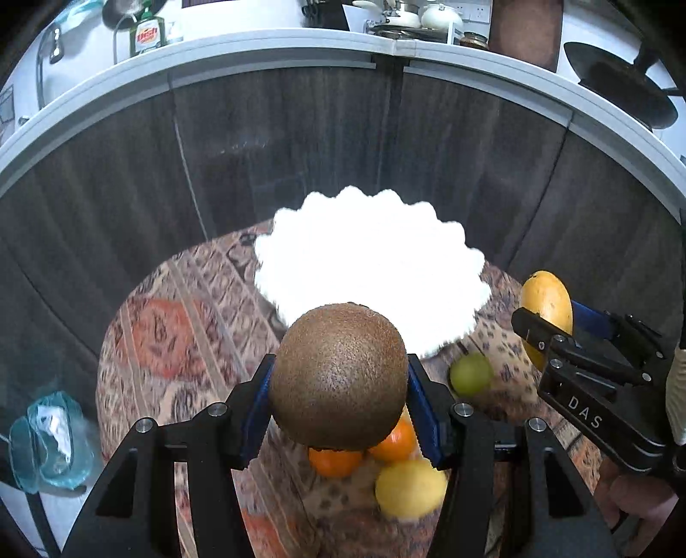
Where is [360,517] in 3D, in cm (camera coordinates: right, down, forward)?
(1.8, 20.1, 16.9)

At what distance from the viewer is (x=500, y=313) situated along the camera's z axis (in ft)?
1.06

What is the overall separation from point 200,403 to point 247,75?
18.40 inches

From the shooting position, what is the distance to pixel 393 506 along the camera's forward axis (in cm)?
14.9

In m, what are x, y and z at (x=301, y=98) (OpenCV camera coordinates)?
(-0.070, -0.347, 0.382)

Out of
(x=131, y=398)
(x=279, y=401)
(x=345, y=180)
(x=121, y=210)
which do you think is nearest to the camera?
(x=279, y=401)

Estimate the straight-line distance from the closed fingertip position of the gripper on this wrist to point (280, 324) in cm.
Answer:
19.0

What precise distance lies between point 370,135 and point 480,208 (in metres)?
0.29

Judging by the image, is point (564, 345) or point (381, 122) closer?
point (564, 345)

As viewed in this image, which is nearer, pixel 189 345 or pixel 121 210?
pixel 189 345

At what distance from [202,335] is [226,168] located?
0.966 ft

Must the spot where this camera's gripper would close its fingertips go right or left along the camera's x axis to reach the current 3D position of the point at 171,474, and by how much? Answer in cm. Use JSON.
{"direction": "left", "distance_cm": 5.1}

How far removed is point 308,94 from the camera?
38.3 centimetres

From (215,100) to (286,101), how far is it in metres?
0.13

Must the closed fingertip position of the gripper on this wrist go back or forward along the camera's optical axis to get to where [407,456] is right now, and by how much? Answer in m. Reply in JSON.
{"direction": "forward", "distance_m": 0.061}

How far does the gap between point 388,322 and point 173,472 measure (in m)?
0.10

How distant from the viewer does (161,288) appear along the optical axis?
330mm

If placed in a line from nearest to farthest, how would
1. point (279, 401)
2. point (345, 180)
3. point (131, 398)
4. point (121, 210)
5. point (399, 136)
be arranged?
1. point (279, 401)
2. point (131, 398)
3. point (121, 210)
4. point (399, 136)
5. point (345, 180)

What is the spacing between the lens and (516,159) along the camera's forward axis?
1.053 ft

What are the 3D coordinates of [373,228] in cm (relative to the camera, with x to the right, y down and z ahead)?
(5.1, -9.5, 39.7)

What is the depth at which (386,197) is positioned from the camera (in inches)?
15.44

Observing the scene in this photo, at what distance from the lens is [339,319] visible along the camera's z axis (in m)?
0.10

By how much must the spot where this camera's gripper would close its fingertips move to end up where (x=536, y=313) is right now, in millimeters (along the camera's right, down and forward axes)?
(131, -19, 9)

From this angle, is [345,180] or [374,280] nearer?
[374,280]

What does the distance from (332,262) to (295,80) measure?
33.6 centimetres

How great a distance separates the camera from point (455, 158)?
0.42m

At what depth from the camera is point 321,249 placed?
0.37m
